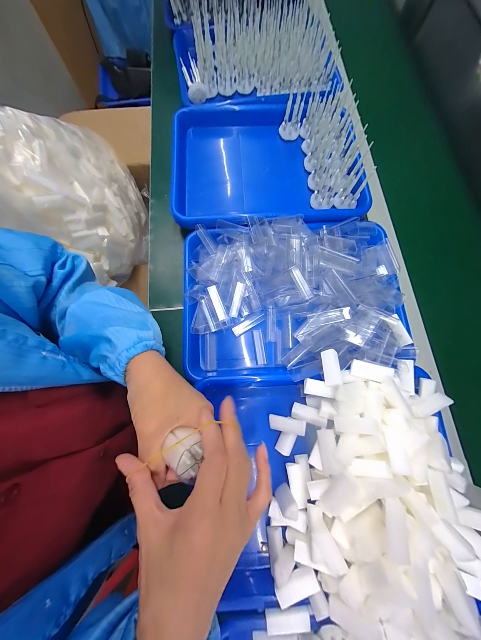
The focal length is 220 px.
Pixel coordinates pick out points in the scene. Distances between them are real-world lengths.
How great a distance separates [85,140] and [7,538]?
0.716m

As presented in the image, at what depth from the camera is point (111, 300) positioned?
0.254 meters

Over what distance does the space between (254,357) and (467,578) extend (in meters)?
0.331

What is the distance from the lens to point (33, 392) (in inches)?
7.00

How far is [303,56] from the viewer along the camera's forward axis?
0.439m

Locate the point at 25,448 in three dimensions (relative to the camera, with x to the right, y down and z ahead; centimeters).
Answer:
(-16.5, 9.9, 16.7)

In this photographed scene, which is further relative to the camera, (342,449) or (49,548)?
(342,449)

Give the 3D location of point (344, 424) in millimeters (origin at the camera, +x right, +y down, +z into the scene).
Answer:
(122, 122, 252)

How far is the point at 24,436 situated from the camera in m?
0.166

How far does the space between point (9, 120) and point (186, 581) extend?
64.8cm

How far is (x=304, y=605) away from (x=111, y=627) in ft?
0.637

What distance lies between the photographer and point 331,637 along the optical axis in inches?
8.36

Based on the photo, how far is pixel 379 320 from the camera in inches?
11.77

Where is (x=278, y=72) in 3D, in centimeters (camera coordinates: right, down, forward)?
(7.9, -51.1, 44.8)

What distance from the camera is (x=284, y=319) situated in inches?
13.18

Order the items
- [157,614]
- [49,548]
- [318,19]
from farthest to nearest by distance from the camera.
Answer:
[318,19] > [49,548] > [157,614]

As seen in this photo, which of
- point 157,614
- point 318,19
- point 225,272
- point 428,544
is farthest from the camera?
point 318,19

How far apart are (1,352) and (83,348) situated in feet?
0.276

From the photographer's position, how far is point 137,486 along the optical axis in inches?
6.98

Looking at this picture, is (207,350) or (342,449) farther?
(207,350)

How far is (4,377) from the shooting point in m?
0.156

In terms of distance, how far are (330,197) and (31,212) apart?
1.679 ft

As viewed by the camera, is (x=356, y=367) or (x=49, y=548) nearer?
(x=49, y=548)
